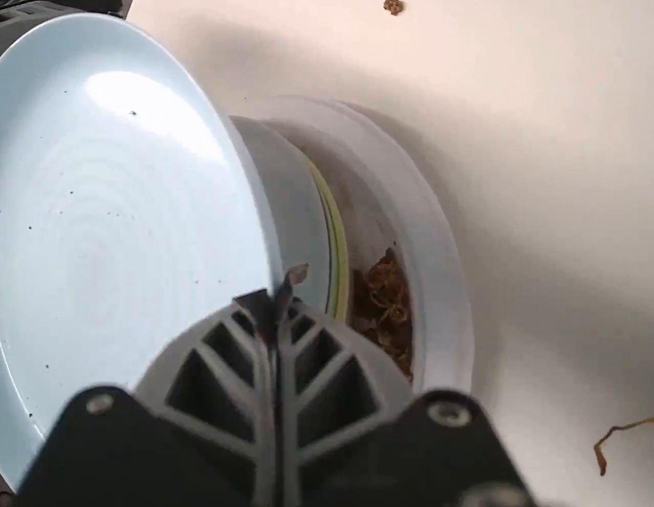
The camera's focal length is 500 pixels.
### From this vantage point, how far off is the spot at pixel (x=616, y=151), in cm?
Depth: 18.0 centimetres.

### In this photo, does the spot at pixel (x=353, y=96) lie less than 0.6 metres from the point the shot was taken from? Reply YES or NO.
YES.

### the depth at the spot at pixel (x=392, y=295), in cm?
20.4 centimetres.

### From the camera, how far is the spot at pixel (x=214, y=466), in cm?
7.3 centimetres from the camera.

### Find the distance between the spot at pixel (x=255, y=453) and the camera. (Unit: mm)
It's roughly 74 millimetres from the lens.

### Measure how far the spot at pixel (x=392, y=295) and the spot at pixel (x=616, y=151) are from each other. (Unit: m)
It's about 0.099 metres.

